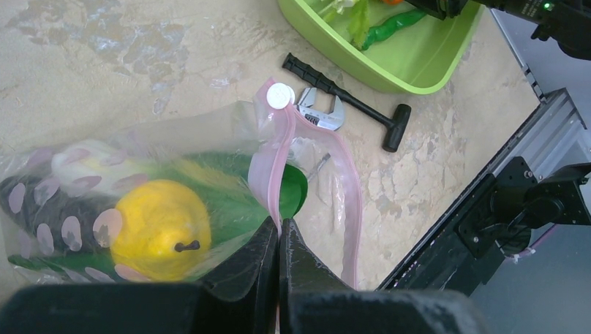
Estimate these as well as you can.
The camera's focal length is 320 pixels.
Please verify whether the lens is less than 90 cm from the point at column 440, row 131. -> Yes
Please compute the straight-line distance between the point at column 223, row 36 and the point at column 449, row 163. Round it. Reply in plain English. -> The distance separating the point at column 223, row 36 and the point at column 449, row 163 is roughly 0.40 m.
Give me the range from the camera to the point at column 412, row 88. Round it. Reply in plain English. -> The point at column 412, row 88 appears at a camera distance of 0.40 m.
